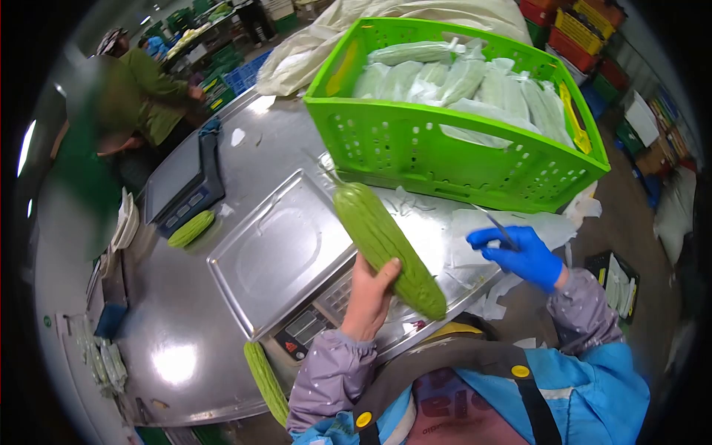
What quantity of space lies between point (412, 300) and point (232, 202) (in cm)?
64.3

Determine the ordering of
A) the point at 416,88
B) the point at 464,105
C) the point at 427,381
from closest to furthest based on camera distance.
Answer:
the point at 427,381, the point at 464,105, the point at 416,88

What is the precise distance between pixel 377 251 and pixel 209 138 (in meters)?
0.808

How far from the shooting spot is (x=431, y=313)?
32.3 centimetres

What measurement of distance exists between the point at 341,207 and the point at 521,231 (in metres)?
0.229

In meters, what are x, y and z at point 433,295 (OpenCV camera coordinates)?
(0.102, 0.099, 0.308)

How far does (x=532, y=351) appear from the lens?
21.6 centimetres

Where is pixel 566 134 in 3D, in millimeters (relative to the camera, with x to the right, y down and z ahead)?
(432, -196, 311)

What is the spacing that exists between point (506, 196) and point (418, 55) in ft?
1.391

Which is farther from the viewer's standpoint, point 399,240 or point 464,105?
point 464,105

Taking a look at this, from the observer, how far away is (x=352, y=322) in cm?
27.6

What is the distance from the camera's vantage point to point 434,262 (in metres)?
0.512

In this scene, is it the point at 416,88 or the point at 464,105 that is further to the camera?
the point at 416,88

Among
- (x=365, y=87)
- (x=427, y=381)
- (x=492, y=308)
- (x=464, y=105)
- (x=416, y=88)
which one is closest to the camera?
(x=427, y=381)

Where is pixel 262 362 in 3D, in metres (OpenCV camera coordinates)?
(-0.242, 0.326, 0.445)

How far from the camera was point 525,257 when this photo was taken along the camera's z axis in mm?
239

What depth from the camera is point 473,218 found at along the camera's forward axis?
1.711 feet

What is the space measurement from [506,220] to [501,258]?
31.6 cm

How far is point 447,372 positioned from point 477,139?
402 millimetres

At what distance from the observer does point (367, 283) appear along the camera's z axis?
0.923 ft

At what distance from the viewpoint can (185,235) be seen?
1.883 ft

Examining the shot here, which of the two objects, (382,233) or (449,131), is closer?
(382,233)

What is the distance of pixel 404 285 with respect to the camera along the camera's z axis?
0.290 meters
